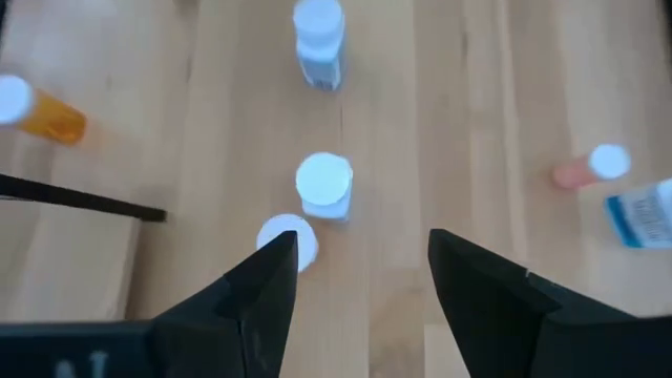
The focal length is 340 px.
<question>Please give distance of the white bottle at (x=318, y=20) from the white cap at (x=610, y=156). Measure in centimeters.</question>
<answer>24.4 cm.</answer>
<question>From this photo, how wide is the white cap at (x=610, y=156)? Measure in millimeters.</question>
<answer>29 mm.</answer>
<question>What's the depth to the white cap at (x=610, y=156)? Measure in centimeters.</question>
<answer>24.9 cm.</answer>
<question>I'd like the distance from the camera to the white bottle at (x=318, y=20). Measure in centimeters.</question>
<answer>26.7 cm.</answer>
